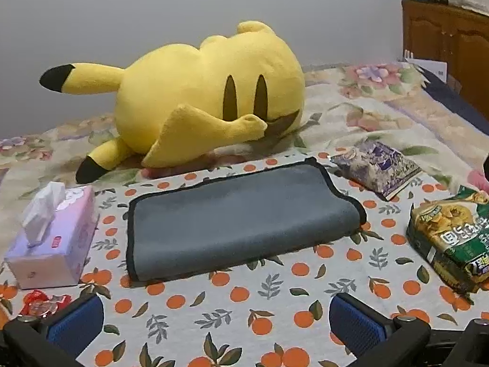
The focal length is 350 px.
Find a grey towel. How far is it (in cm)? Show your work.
Pixel: (219, 223)
Endpoints: (127, 244), (343, 196)
Span in pixels = √((343 − 127)² + (244 − 196)²) = 221 px
Actual span ≈ 29.4 cm
Distance = focal length × actual span / span in pixels = 350 × 29.4 / 221 = 46.6 cm
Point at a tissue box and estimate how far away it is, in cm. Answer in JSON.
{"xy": [48, 264], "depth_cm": 38.2}
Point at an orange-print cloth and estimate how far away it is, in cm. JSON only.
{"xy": [248, 328], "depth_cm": 33.1}
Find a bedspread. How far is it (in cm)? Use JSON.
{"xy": [353, 103], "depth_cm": 80.9}
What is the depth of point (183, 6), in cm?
140.6
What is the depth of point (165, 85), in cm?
59.3
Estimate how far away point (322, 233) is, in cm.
41.1
